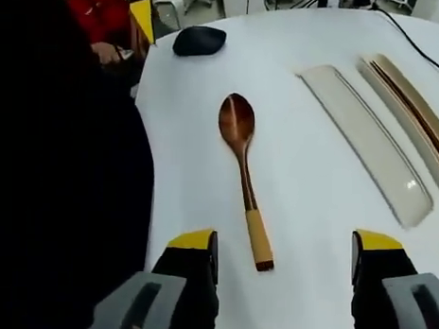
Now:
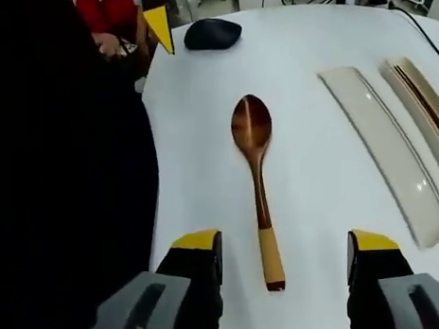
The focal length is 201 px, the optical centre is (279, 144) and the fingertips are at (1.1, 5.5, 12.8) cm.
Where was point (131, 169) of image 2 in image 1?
[128, 170]
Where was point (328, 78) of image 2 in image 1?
[307, 77]
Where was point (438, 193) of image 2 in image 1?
[418, 176]
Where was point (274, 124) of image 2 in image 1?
[257, 117]
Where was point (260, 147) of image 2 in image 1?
[245, 139]
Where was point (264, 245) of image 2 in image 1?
[251, 225]
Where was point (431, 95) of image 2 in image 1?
[408, 88]
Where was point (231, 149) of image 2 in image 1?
[218, 143]
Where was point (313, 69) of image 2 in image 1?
[293, 69]
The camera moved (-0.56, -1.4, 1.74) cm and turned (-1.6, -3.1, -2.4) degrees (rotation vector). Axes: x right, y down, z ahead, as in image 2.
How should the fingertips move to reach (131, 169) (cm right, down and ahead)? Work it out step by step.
In image 1: (128, 170)
Lens distortion: too large to triangulate
Depth by eye: about 16.3 cm
Right of the camera: about -15.2 cm
Down from the camera: about 2.5 cm
Offset = (right, down, depth) - fingertips = (-15.2, 2.5, 16.3) - (1.1, 5.5, 12.8) = (-16.3, -3.0, 3.5) cm
Between the fingers? no
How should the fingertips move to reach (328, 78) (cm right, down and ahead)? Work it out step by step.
In image 1: (307, 77)
Lens distortion: small
With the camera's turn undone = (307, 77) rotated by (1.6, 3.1, 2.4) degrees = (321, 72)
Disparity in x = 321 - 328 = -7 px, too small to triangulate
Depth by eye: about 24.1 cm
Right of the camera: about 6.2 cm
Down from the camera: about -8.4 cm
Offset = (right, down, depth) - fingertips = (6.2, -8.4, 24.1) - (1.1, 5.5, 12.8) = (5.1, -13.9, 11.3) cm
Between the fingers? no
